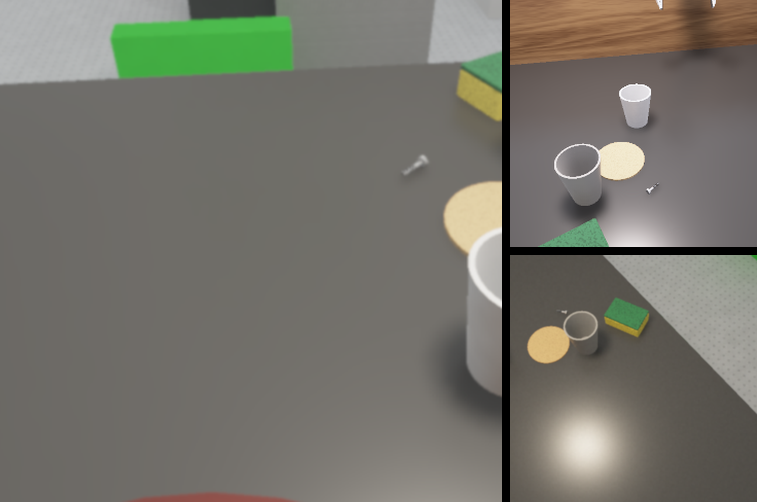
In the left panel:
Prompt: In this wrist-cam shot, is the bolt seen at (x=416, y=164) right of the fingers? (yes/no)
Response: yes

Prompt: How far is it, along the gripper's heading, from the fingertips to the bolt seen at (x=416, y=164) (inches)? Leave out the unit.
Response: 15.9

